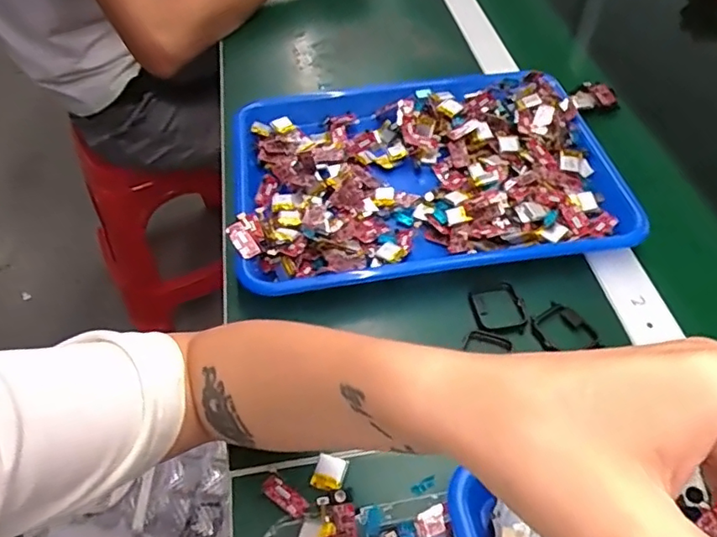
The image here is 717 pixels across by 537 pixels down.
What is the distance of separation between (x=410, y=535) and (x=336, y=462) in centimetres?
6.3

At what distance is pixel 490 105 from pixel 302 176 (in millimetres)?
202

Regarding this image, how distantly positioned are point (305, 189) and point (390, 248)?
0.098 m

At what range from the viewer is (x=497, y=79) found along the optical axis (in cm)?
59.1

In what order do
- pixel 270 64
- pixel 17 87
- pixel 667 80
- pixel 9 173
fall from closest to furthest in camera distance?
pixel 270 64 → pixel 17 87 → pixel 9 173 → pixel 667 80

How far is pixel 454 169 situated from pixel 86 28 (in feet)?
2.219

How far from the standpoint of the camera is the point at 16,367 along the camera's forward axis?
0.881ft

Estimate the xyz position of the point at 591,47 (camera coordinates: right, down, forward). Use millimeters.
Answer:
(596, -566, 1459)

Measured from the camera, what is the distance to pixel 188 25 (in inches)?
27.28

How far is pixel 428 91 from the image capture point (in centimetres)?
57.6

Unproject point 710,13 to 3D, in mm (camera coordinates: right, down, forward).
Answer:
(487, -354, 789)

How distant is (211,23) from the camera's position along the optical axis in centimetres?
71.4

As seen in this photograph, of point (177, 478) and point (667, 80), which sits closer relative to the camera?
point (177, 478)

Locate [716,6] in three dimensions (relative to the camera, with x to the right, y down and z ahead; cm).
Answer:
(48.8, -35.8, 77.8)

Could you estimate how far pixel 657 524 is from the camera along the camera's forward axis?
13.6 centimetres

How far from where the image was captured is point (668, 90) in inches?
61.22

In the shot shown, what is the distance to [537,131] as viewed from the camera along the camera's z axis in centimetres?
52.2

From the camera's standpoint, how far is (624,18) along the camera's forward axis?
138.6cm

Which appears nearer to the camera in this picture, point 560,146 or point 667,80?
point 560,146

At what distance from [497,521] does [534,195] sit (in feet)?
0.887

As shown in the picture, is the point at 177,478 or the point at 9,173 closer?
the point at 177,478

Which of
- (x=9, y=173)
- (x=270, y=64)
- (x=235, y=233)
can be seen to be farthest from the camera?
(x=9, y=173)

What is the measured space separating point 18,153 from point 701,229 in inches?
45.34
